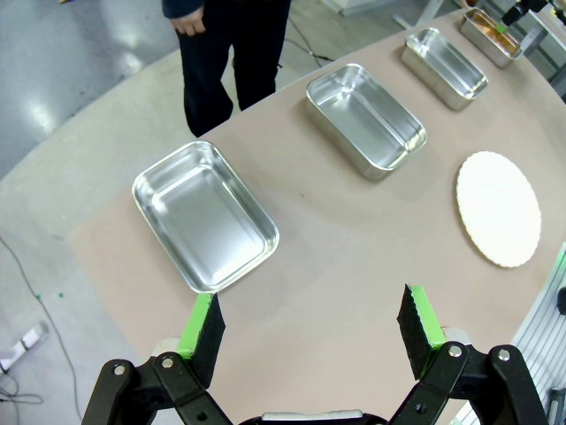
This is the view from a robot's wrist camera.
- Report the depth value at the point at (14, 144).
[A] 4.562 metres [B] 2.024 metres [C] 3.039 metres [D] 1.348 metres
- D
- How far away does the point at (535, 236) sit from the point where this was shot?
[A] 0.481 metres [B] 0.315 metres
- A
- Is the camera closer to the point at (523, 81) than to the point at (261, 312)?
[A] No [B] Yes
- A
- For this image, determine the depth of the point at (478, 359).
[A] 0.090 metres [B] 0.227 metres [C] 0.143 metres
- A
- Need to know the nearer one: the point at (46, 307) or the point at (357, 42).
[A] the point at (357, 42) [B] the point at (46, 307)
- B
